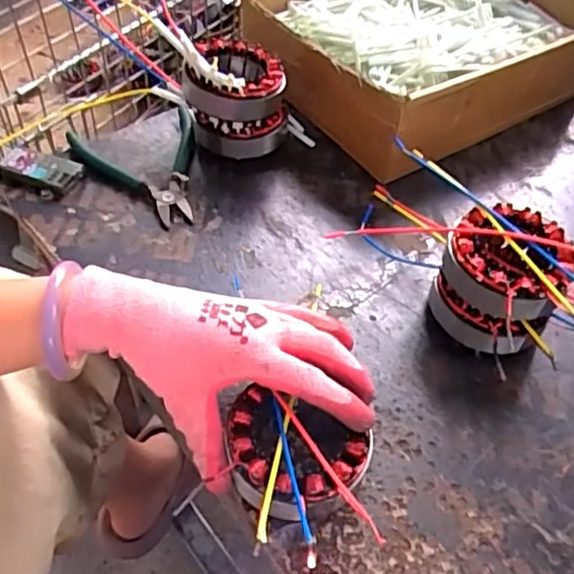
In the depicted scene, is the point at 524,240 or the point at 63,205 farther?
the point at 63,205

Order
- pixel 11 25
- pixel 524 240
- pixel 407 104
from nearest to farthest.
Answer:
1. pixel 524 240
2. pixel 407 104
3. pixel 11 25

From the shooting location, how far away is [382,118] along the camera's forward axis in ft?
1.721

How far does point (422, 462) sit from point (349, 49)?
1.183 feet

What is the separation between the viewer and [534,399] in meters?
0.437

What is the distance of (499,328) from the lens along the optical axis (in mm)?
433

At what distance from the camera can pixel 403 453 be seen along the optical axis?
1.336ft

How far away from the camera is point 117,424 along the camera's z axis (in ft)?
1.995

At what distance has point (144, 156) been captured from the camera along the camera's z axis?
1.931 feet

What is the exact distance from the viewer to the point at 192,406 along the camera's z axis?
0.360 metres

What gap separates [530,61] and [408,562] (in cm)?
44.6

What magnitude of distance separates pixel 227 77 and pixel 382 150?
0.482 ft

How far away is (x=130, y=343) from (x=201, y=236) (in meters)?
0.181

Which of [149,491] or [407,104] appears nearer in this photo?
[407,104]

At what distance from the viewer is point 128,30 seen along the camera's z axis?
1.097 m

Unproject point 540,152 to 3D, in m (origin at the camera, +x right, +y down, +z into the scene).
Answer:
(0.252, -0.133, 0.620)

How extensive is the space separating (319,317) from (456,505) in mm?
145

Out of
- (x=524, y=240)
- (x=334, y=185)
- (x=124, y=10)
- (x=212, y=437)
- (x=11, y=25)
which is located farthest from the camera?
(x=124, y=10)

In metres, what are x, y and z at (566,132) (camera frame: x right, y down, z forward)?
(0.290, -0.160, 0.647)

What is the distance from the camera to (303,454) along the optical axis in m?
0.405

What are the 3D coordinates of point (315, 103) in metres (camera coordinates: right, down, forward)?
(0.027, -0.175, 0.598)

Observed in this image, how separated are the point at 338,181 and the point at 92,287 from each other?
283 millimetres

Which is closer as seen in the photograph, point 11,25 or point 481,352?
point 481,352
